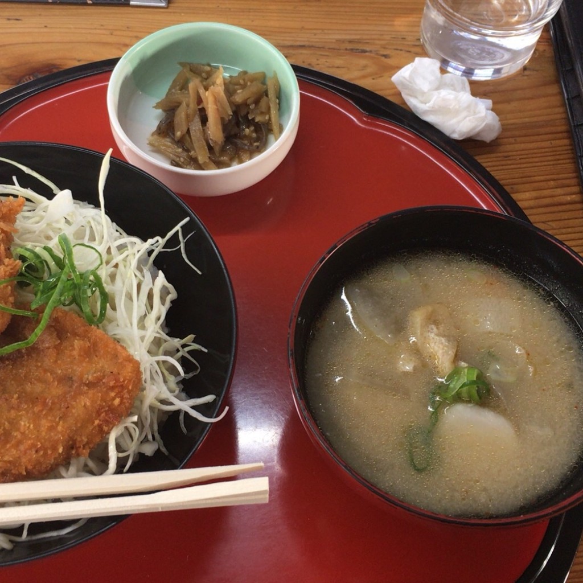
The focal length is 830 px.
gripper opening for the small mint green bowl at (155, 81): 4in
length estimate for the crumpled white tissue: 2in
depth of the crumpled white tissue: 15in
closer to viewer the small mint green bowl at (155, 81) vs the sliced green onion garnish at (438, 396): the sliced green onion garnish
